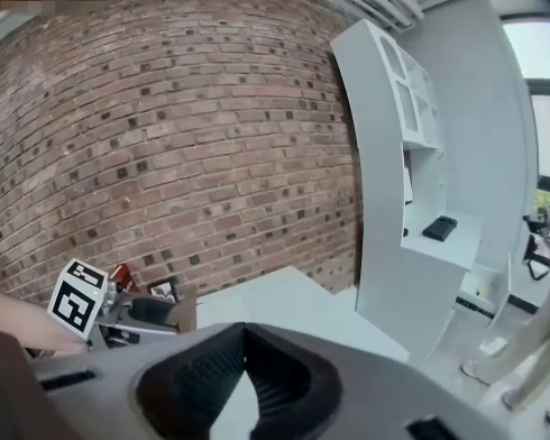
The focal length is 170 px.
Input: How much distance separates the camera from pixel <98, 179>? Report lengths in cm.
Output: About 42.0 cm.
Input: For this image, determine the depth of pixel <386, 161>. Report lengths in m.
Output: About 0.748 m.
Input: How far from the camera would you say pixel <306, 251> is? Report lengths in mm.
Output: About 889 mm.
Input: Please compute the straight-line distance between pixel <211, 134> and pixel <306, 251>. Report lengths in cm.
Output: About 70.8 cm.
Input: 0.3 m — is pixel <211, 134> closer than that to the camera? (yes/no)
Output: No.
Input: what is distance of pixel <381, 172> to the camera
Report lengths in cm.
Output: About 79.0 cm.
